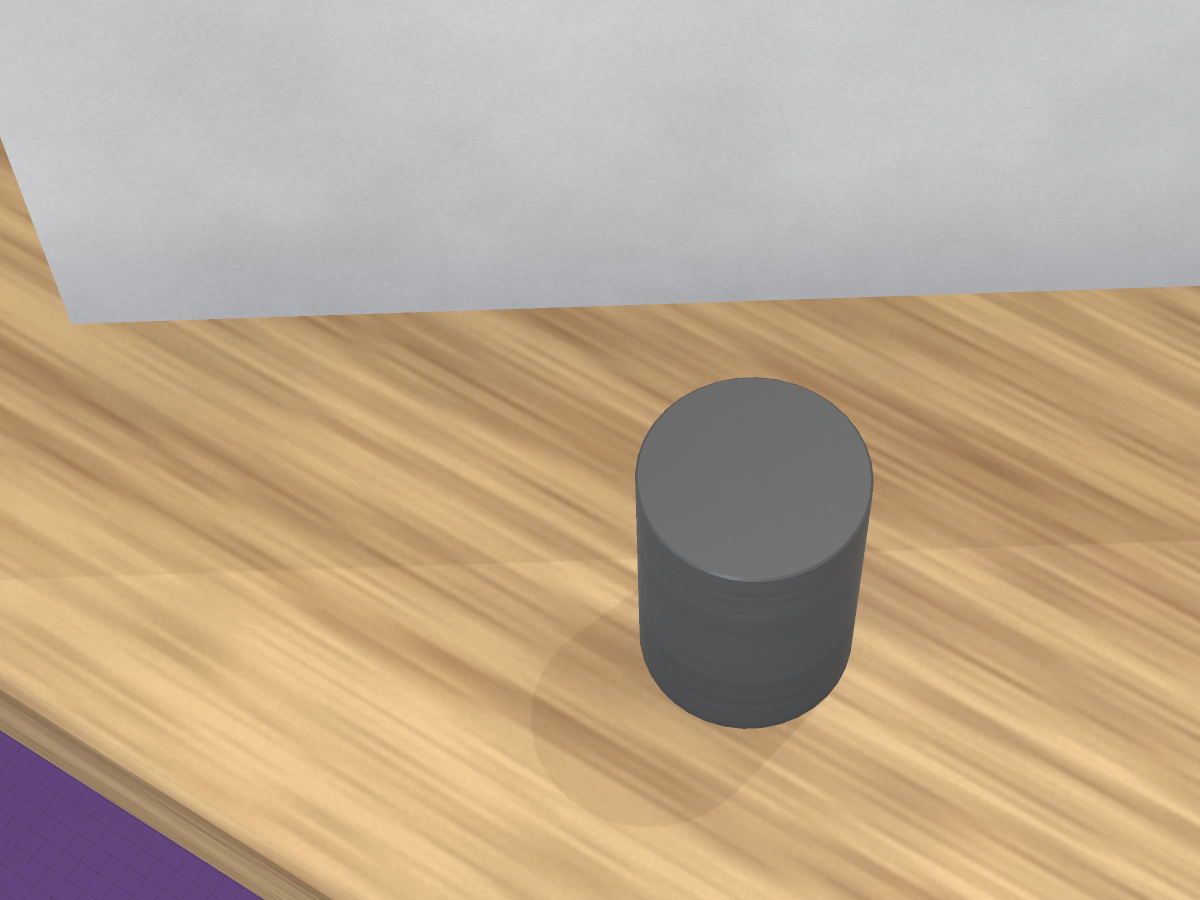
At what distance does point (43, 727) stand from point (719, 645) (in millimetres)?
120

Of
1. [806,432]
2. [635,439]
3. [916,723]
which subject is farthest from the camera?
[635,439]

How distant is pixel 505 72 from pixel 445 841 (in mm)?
123

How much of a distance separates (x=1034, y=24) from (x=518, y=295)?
0.11 m

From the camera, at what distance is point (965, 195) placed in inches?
16.21

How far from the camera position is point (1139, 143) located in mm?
401

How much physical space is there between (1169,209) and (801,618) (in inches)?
4.34

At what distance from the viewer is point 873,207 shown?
414 mm

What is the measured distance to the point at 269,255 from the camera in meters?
0.42

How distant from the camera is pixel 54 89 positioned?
383 mm

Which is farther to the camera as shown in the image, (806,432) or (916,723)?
(916,723)

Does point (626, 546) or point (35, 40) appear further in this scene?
point (626, 546)

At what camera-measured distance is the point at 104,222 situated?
413 millimetres

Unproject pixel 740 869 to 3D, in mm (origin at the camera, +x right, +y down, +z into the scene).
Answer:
(22, 67, 380)

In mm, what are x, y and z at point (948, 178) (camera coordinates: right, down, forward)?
(59, -46, 408)

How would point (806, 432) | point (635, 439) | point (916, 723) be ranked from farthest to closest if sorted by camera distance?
point (635, 439), point (916, 723), point (806, 432)

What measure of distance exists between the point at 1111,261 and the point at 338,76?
0.14 meters

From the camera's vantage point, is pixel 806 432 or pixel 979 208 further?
pixel 979 208

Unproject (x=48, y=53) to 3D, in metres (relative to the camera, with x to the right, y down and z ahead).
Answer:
(-0.086, -0.062, 0.375)

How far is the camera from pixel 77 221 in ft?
1.35

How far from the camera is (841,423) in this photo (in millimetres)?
363

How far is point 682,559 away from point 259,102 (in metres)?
0.10

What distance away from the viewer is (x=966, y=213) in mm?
416
